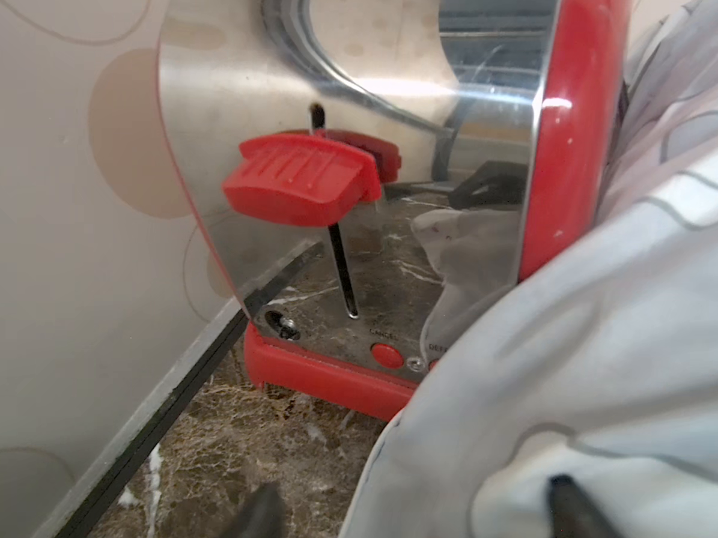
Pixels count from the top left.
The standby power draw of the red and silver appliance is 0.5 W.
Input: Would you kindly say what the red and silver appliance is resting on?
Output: The appliance is resting on a brown, marble-patterned surface with white veins.
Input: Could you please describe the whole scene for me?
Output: A shiny metal appliance with red trim, a red lever and red buttons, which looks like a toaster, stands on a brown marble-patterned surface beside a pale wall with circular designs. A loose white material with grey curved lines covers much of the right side, in front of part of the appliance. Blurry dark shapes, probably the gripper's fingertips, show at the bottom edge.
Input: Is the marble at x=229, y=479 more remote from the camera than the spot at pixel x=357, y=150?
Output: yes
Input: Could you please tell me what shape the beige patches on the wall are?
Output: The beige patches on the wall are round.
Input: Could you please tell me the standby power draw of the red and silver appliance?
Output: The standby power draw of the appliance is 0.5 W.
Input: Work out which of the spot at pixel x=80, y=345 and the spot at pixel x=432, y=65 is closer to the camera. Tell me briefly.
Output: the spot at pixel x=432, y=65
